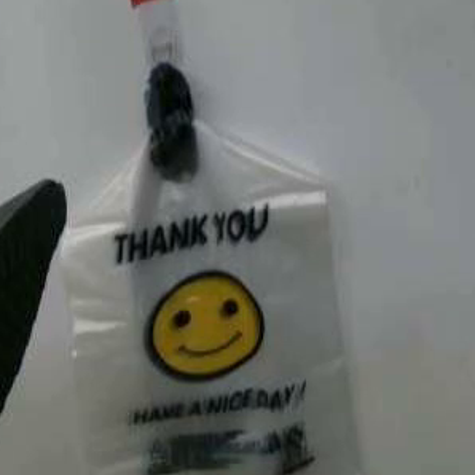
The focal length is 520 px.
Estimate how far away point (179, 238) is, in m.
0.57
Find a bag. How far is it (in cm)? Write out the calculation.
Location: (209, 370)
Endpoints: (67, 291), (330, 259)
Size in the image = sqrt((330 - 67)^2 + (291 - 259)^2) = 265 px
Actual size: about 29.1 cm
Depth = focal length * actual size / size in the image = 520 * 29.1 / 265 = 57.1 cm
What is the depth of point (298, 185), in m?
0.54
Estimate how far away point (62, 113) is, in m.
0.58
